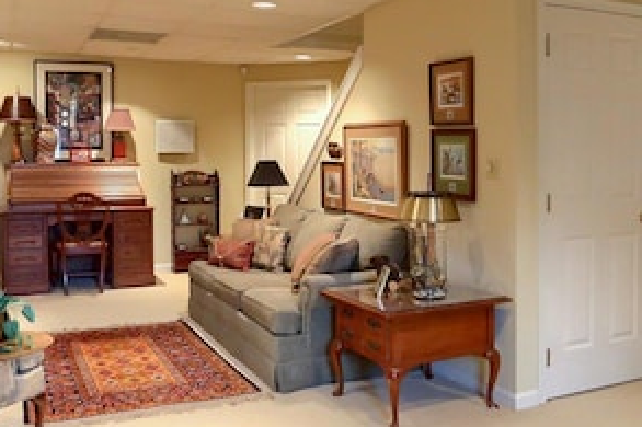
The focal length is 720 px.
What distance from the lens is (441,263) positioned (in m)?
4.19

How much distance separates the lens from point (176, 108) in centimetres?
822

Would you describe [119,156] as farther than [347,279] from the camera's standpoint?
Yes

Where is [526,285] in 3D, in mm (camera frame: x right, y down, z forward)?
(1104, 380, 3848)

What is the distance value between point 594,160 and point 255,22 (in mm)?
3038

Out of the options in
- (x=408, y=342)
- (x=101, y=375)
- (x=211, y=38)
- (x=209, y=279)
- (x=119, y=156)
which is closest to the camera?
(x=408, y=342)

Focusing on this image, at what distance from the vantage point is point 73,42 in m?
6.90

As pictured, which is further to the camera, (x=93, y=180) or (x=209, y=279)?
(x=93, y=180)

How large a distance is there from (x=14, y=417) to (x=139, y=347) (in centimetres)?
128

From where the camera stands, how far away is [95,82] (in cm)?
784

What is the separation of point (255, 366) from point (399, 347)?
1.17 meters

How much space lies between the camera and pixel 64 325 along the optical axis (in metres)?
5.88

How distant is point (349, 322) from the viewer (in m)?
4.02

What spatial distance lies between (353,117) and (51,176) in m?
3.51

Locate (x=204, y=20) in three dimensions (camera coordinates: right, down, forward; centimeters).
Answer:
(-92, -155, 573)

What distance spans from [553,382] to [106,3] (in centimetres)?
387

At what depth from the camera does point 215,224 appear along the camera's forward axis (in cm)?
838

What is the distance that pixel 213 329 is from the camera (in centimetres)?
531

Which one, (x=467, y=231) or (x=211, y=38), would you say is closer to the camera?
(x=467, y=231)

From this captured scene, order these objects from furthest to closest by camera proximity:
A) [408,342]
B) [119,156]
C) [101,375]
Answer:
[119,156] > [101,375] > [408,342]

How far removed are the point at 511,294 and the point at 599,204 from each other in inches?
30.0

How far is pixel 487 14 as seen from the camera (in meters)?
3.87

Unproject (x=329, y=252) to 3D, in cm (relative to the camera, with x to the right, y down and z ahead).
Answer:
(6, 22, 432)
